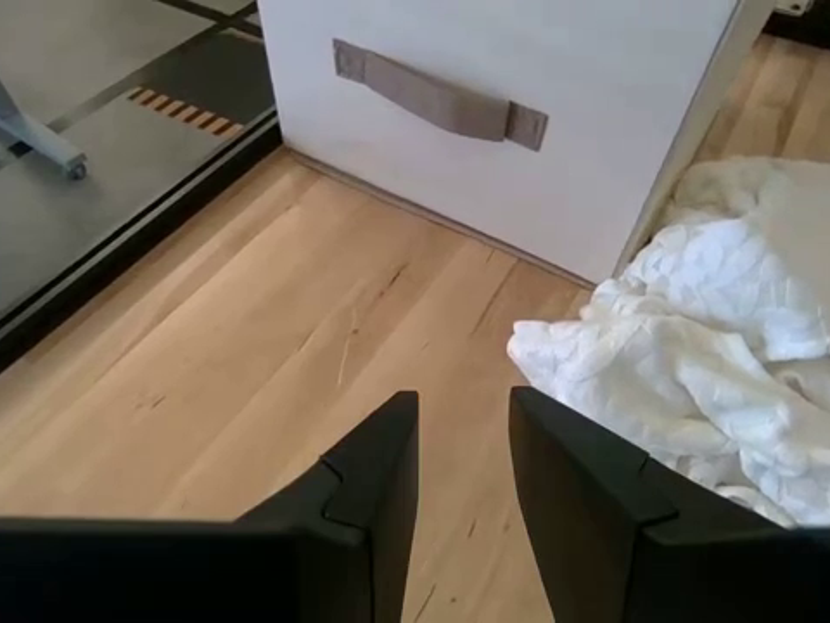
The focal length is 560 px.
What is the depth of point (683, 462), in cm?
27.8
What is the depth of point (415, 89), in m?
0.333
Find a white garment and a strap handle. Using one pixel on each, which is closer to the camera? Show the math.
White garment: pixel (785, 346), depth ≈ 26.8 cm
Strap handle: pixel (440, 90), depth ≈ 32.3 cm
Depths: 26.8 < 32.3
Closer: white garment
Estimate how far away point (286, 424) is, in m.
0.326
